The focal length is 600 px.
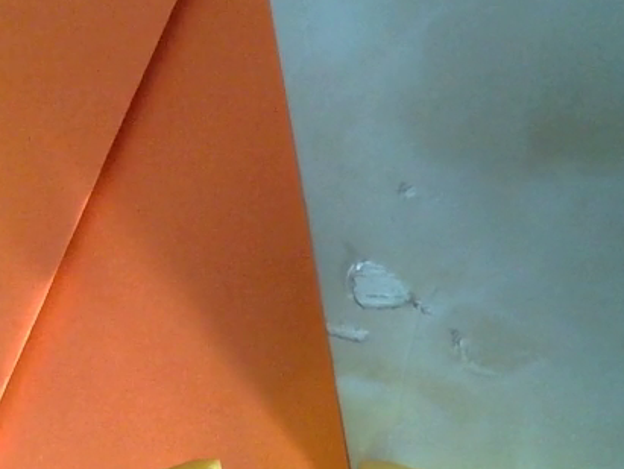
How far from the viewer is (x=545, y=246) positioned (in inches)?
2.93

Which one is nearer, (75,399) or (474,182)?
(474,182)

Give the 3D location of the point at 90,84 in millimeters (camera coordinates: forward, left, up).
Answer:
(94, 35, 24)

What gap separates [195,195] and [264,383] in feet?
0.10

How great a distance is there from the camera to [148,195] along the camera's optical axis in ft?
0.31

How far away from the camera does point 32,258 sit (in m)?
0.11

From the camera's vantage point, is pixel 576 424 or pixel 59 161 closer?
pixel 576 424

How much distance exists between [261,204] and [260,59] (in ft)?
0.07

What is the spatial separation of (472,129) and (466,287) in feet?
0.07

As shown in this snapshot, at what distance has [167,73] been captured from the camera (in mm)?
88

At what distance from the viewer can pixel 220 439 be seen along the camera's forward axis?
10.0 centimetres

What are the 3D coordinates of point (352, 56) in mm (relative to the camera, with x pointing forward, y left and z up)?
(78, -5, 23)

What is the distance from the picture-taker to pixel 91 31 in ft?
0.30

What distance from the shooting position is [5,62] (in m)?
0.10

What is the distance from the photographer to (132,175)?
95 millimetres

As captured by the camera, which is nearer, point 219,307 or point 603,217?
point 603,217

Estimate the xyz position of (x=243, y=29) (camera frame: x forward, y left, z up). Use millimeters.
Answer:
(83, 9, 28)

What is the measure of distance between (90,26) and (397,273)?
6.0 centimetres

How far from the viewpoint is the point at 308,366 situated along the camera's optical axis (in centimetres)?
9.0

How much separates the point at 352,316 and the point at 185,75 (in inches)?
1.67

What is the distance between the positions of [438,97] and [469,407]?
42mm
